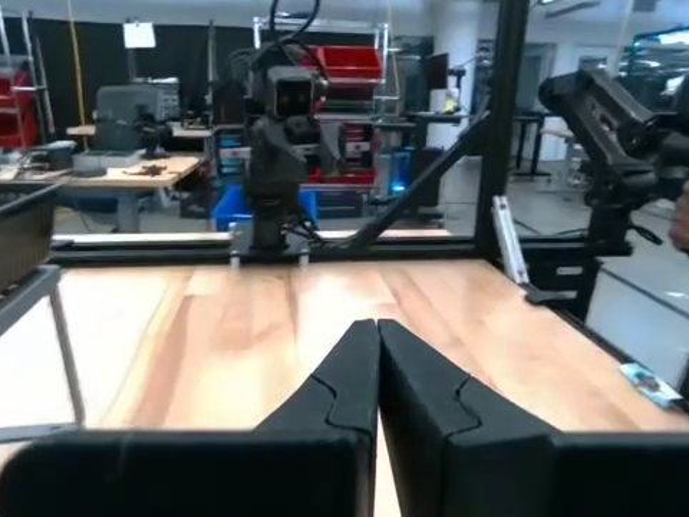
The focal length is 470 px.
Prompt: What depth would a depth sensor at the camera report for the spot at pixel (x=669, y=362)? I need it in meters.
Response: 2.119 m

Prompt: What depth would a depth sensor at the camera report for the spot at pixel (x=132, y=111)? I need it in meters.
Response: 2.491 m

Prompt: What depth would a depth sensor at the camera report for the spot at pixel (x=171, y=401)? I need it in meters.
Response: 0.398 m

